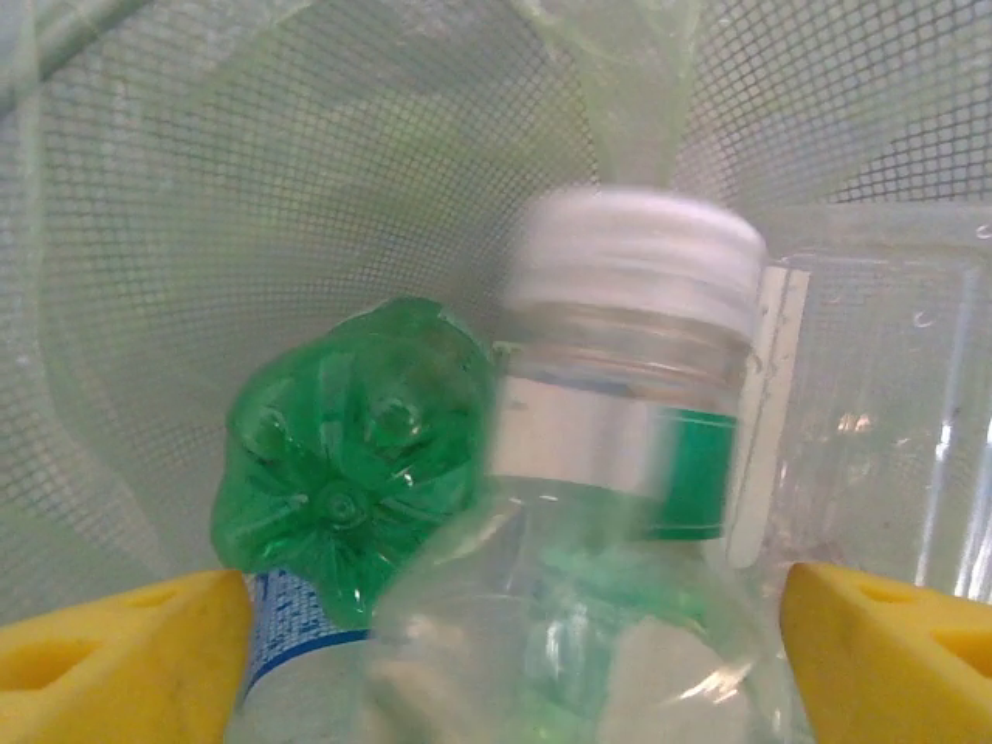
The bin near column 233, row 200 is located 129 mm from the end effector's fingertips.
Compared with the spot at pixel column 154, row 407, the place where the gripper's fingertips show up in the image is lower.
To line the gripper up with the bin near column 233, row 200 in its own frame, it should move 75 mm left and 44 mm up.
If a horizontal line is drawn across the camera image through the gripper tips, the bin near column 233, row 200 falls above it.
